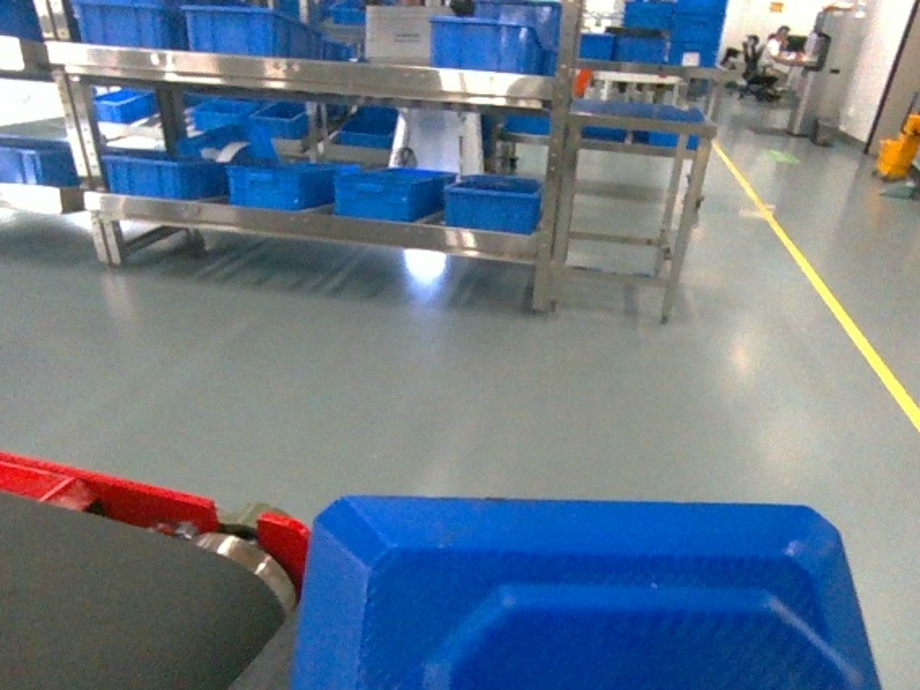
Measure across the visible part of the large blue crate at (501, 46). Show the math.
True size ~ 39.2 cm
Endpoints: (432, 41), (542, 49)
Size in pixels = sqrt((542 - 432)**2 + (49 - 41)**2) = 110 px
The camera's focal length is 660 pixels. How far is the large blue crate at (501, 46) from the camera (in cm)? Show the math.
Distance from the camera = focal length * true size / size in pixels = 660 * 39.2 / 110 = 235.2 cm
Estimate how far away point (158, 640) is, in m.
0.34
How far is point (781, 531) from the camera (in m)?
0.07
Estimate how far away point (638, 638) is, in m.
0.06
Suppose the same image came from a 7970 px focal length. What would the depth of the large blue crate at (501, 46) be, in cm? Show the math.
Distance from the camera = focal length * true size / size in pixels = 7970 * 39.2 / 110 = 2840.2 cm
